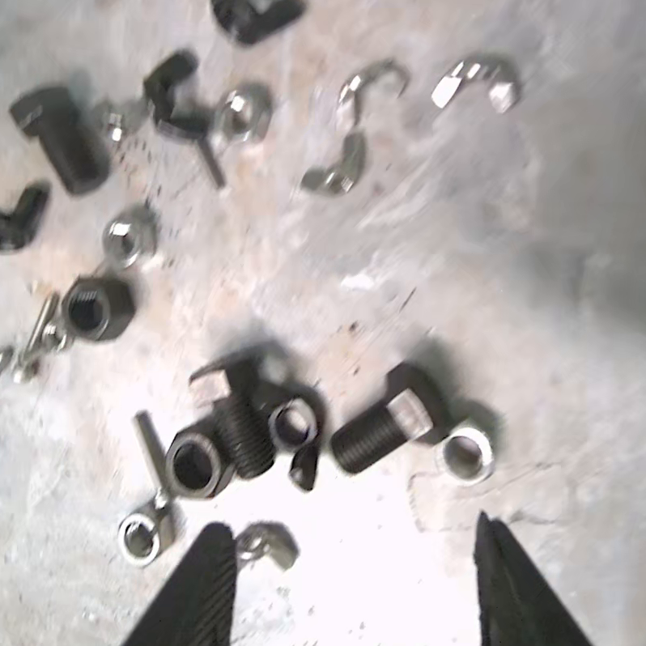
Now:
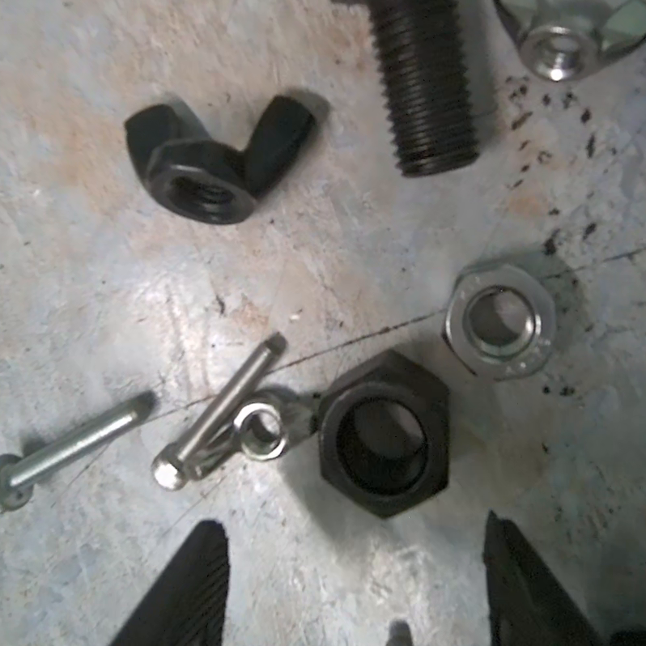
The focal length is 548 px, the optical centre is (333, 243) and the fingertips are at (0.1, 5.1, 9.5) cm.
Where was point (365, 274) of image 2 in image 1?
[82, 248]
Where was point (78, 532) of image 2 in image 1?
out of view
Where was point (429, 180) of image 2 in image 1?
[95, 197]
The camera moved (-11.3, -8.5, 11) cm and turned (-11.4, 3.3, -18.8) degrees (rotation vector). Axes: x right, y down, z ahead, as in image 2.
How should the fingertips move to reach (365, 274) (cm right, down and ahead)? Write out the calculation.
Same point in image 1: (82, 248)
Lens distortion: small
With the camera's turn undone = (82, 248) rotated by (11.4, -3.3, 18.8) degrees = (65, 45)
Disparity in x = 65 - 365 = -300 px
Pixels from centre = 65 - 333 = -268 px
Depth = (focal length * move right - pixels from centre * move ahead) / disparity = (548 * (-11.3) - (-268) * 11) / (-300) = (-6192.4 - (-2948)) / (-300) = -3244.4 / (-300) = 10.8 cm
Right of the camera = (x - centre x) * depth / focal length = (365 - 333) * 10.8 / 548 = 0.6 cm
Down from the camera = (y - centre y) * depth / focal length = (274 - 243) * 10.8 / 548 = 0.6 cm
From the fingertips = (right, down, depth) - fingertips = (0.6, 0.6, 10.8) - (0.1, 5.1, 9.5) = (0.5, -4.5, 1.3) cm
If I closed now, would that point be between the fingertips? no
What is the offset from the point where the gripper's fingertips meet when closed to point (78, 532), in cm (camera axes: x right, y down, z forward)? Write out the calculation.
Same point in image 1: out of view, so can't triangulate
Depth by eye ~ 12.5 cm
Right of the camera ~ -5.9 cm
Down from the camera ~ 6.2 cm
From the fingertips = (right, down, depth) - fingertips = (-5.9, 6.2, 12.5) - (0.1, 5.1, 9.5) = (-6.0, 1.1, 3.0) cm
If I closed now, would that point be between the fingertips? no
